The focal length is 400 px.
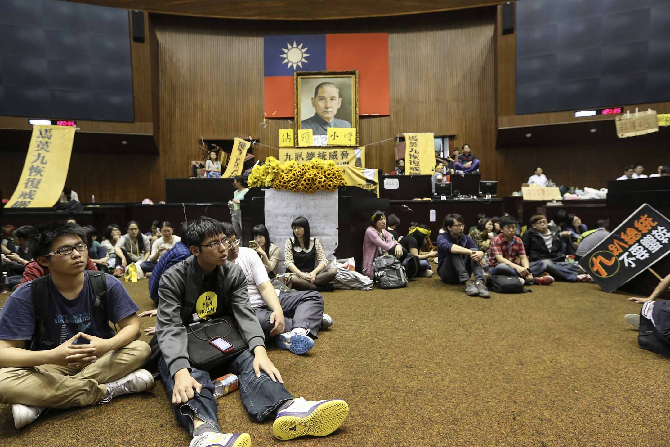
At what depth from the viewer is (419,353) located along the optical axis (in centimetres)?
261

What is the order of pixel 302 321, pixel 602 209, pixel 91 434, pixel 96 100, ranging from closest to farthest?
pixel 91 434 → pixel 302 321 → pixel 602 209 → pixel 96 100

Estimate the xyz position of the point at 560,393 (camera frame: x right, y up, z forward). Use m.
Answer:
(1.15, -0.86, 2.01)

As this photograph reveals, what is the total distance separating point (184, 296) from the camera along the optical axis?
200 centimetres

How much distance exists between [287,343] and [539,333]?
1894 mm

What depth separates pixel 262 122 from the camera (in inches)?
465

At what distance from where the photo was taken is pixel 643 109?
9281 mm

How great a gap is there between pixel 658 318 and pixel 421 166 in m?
7.72

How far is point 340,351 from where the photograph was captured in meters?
2.68

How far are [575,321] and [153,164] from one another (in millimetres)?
11081

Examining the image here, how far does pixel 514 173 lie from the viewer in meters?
11.2

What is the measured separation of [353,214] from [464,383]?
313 centimetres

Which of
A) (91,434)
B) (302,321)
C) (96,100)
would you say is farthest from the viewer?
(96,100)

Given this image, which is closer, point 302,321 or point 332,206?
point 302,321

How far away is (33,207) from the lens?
7559 mm

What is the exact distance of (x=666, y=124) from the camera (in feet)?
27.3

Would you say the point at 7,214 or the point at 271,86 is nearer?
the point at 7,214

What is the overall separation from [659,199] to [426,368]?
3.66 meters

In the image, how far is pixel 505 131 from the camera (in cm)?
1044

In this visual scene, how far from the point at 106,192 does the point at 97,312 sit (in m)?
10.8

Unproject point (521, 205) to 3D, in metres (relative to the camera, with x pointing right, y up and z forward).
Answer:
(3.86, 0.37, 8.18)

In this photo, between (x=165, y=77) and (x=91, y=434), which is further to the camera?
(x=165, y=77)

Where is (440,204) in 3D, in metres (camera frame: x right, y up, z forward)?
(2.12, 0.38, 7.90)
